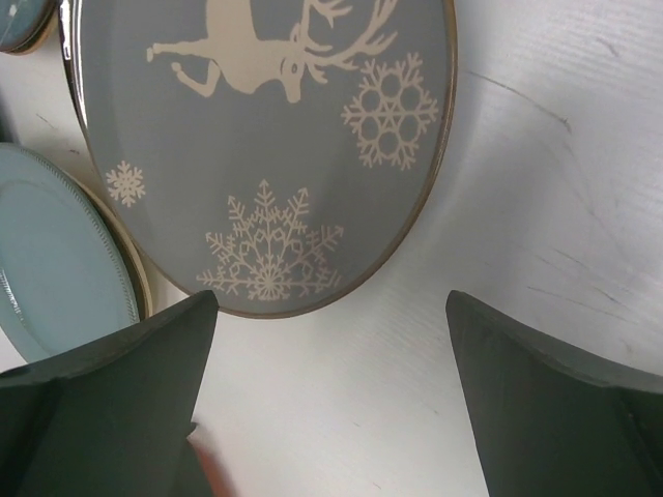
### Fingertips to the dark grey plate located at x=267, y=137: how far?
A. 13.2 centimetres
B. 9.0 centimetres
B

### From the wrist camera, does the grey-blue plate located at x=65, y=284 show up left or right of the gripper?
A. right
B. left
B

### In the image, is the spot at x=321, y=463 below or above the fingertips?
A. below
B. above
A

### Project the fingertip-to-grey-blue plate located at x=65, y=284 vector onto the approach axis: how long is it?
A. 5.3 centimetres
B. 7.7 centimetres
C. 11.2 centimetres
C

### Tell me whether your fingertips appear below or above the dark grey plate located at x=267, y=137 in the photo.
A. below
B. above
A

